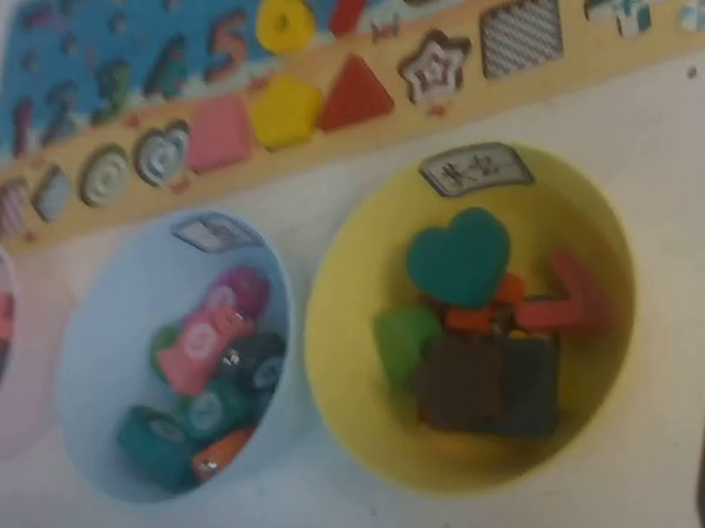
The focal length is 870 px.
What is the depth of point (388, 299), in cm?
34.5
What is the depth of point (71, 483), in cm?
42.6
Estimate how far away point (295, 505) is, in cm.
36.7
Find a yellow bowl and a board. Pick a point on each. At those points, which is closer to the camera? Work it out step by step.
Yellow bowl: at (559, 209), depth ≈ 32.8 cm
Board: at (235, 52), depth ≈ 47.1 cm
Compare the depths: 32.8 < 47.1
Closer to the camera: yellow bowl
